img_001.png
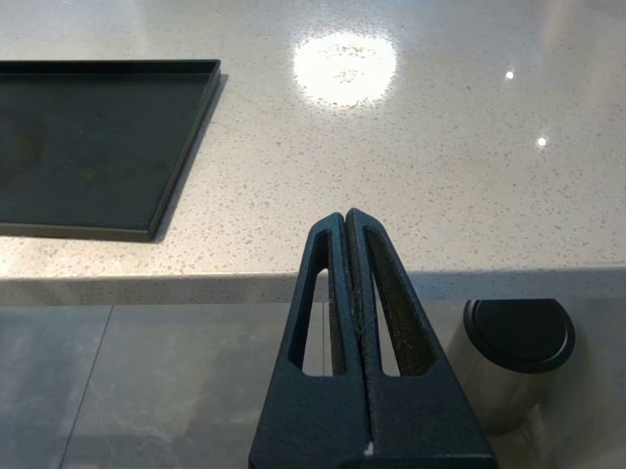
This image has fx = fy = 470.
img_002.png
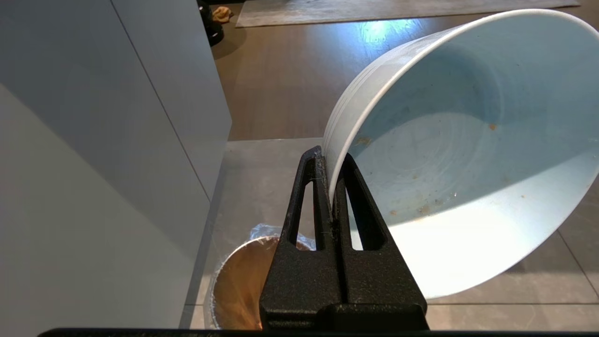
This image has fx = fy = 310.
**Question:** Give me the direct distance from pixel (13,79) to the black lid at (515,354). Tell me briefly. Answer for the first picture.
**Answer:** Best guess: 80.3 cm.

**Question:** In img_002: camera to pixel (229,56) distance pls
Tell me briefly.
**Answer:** Maybe 136.8 cm.

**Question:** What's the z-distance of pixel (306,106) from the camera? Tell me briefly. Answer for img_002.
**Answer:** That's 111.7 cm.

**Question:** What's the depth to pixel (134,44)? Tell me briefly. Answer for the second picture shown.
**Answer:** About 41.3 cm from the camera.

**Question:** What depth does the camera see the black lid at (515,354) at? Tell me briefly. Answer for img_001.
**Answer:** Maybe 78.0 cm.

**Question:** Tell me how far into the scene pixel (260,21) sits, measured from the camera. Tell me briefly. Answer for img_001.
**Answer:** Around 55.9 cm.

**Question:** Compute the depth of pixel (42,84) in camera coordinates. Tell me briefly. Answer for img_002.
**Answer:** About 28.3 cm.

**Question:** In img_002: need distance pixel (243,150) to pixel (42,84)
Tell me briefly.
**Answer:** About 70.6 cm.

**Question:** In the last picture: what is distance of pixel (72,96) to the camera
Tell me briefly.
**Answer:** 31.5 cm from the camera.

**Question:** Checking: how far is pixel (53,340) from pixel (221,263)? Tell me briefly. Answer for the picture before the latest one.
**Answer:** The distance is about 103.0 cm.

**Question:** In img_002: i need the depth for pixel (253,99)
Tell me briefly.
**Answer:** Somewhere near 115.8 cm.

